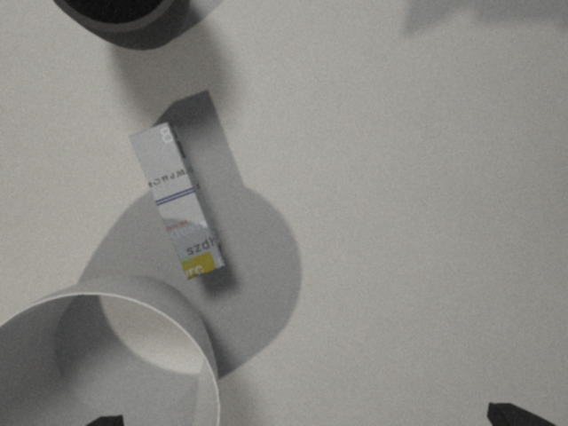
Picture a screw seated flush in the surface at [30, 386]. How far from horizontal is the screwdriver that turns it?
roughly 11°
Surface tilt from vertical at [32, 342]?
roughly 12°
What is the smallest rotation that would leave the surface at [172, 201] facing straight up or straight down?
roughly 0°
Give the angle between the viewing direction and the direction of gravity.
roughly 9°
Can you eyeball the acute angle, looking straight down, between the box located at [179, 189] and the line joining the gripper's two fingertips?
roughly 71°
